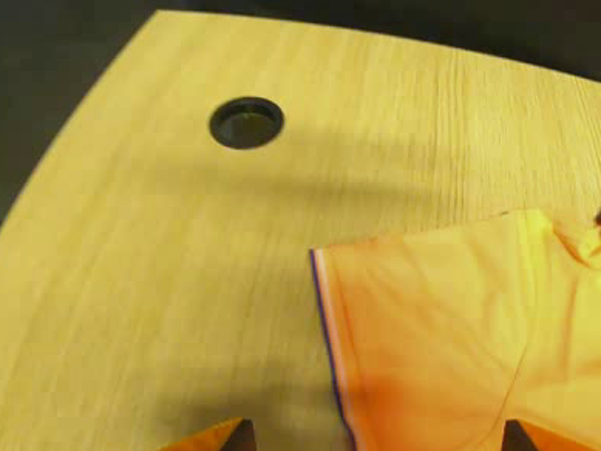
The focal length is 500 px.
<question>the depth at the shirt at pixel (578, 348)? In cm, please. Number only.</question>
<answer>25</answer>
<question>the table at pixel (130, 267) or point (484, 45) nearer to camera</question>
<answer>table at pixel (130, 267)</answer>
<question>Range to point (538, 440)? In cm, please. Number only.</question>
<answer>12</answer>
